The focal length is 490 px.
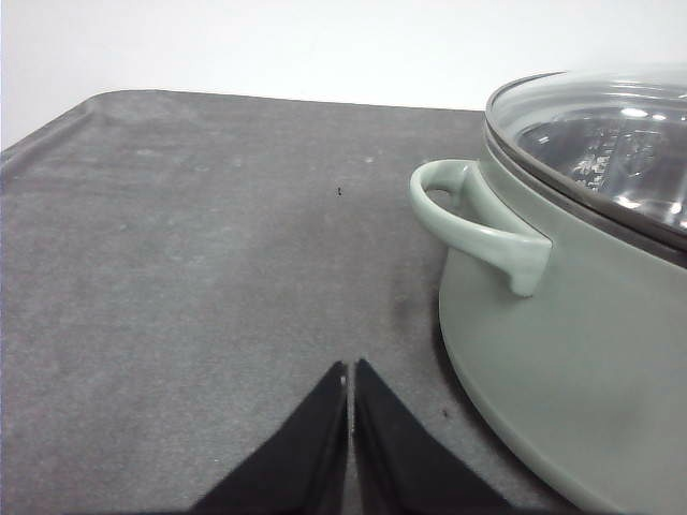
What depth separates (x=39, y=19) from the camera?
653 millimetres

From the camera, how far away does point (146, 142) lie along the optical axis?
1.839 feet

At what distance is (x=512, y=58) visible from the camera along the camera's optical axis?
2.212ft

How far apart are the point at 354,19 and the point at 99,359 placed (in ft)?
1.787

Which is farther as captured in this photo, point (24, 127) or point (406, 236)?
point (24, 127)

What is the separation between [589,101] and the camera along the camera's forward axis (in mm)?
294

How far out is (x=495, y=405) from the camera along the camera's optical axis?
8.80 inches

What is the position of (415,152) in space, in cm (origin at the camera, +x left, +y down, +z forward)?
(-7.0, -12.4, 57.8)

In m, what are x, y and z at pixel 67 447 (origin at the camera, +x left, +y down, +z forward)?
(0.141, 0.093, 0.238)

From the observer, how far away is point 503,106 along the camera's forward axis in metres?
0.243

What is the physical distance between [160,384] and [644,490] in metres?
0.234

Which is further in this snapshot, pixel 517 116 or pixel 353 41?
pixel 353 41

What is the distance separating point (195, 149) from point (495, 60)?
0.421m

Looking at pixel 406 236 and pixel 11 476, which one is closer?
pixel 11 476

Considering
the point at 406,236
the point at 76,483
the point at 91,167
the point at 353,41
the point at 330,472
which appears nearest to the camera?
the point at 330,472

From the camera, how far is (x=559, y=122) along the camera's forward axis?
0.287 meters

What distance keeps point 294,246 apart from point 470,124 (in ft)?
1.284

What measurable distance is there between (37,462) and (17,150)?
415mm

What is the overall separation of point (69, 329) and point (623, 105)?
367 millimetres

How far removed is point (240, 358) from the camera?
0.957ft

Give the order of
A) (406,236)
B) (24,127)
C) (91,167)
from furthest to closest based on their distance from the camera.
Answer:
(24,127)
(91,167)
(406,236)

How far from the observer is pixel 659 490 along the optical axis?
6.53 inches

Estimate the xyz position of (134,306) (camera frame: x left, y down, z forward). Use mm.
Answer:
(148, 33, 326)
